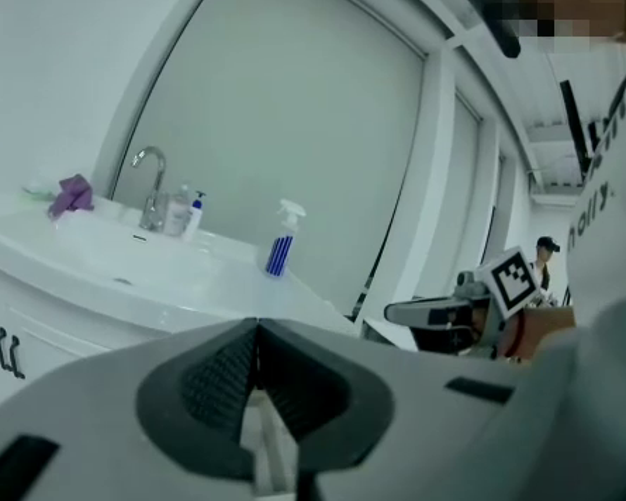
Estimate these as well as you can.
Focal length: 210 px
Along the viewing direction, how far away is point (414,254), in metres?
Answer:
about 1.328 metres
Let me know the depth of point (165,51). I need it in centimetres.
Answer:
about 52.0 centimetres
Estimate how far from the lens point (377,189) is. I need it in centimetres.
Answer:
about 129.1 centimetres
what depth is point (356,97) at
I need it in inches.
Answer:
about 41.7 inches
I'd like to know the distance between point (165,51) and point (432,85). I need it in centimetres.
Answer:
about 173.0 centimetres
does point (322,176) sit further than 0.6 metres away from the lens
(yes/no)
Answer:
yes
